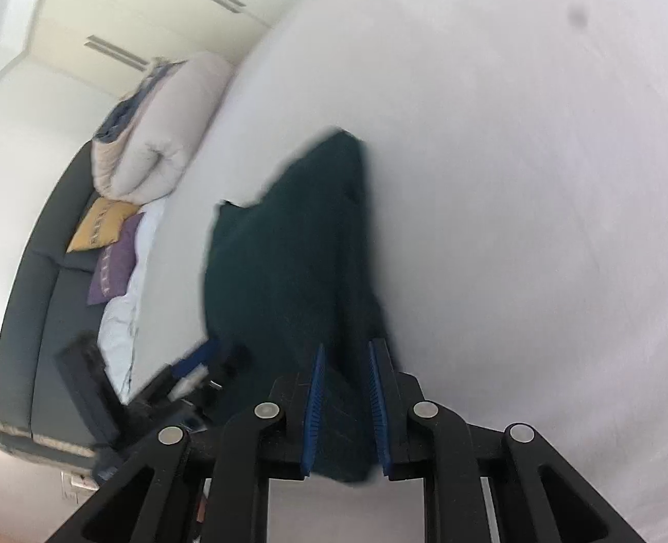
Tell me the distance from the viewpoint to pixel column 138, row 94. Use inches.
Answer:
45.4 inches
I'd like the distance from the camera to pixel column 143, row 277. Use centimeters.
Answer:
115.9 centimeters
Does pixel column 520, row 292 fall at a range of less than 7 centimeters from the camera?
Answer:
No
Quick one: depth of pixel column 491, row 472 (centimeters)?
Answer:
6.2 centimeters
